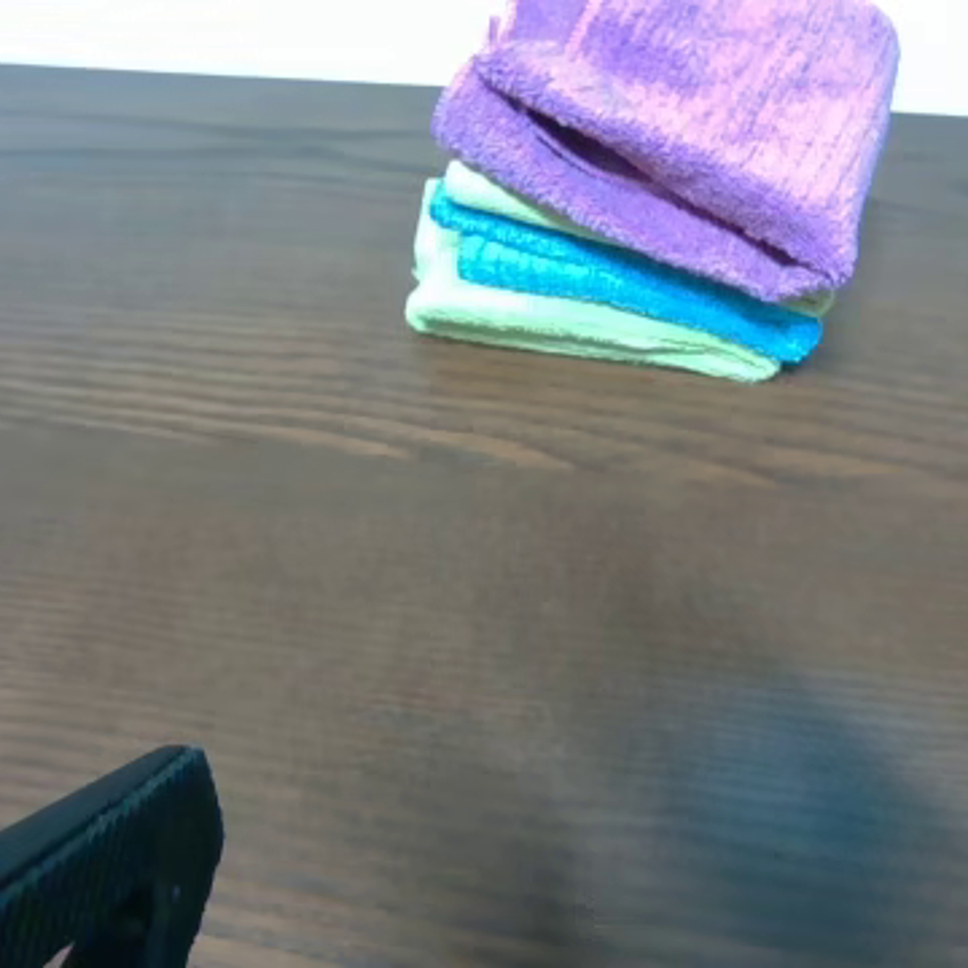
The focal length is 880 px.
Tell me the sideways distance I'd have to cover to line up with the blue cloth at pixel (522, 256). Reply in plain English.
Estimate: 3.3 cm to the left.
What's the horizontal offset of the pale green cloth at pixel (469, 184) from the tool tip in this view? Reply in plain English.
Should be 5.2 cm to the left.
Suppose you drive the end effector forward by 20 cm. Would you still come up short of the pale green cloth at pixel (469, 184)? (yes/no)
yes
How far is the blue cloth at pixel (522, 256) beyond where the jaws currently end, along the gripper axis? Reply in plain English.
Estimated 27.0 cm.
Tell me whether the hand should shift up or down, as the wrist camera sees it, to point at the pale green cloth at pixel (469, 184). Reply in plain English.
Go up to aim at the pale green cloth at pixel (469, 184).
